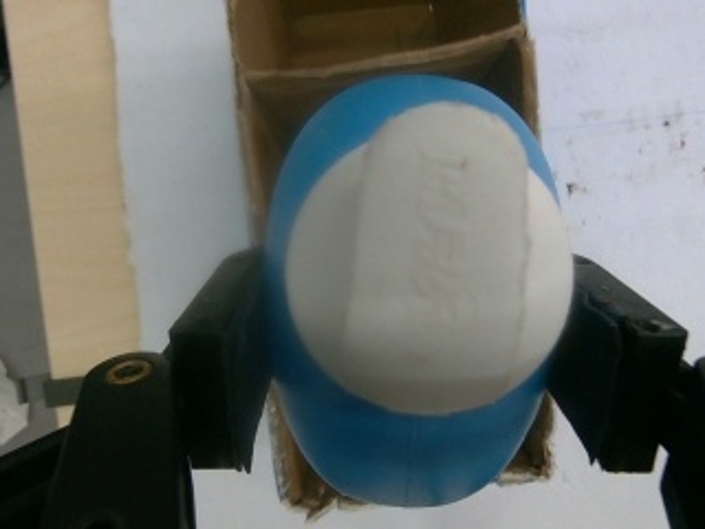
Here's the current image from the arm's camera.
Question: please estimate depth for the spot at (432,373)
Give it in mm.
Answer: Around 72 mm.

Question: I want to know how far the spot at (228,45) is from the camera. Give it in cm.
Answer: Around 32.9 cm.

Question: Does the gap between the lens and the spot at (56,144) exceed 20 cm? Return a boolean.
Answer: True

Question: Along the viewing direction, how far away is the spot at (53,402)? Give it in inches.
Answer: Around 14.3 in.

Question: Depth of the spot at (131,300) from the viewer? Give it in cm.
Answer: Around 35.4 cm.

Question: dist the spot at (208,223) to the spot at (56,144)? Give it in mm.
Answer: Around 135 mm.

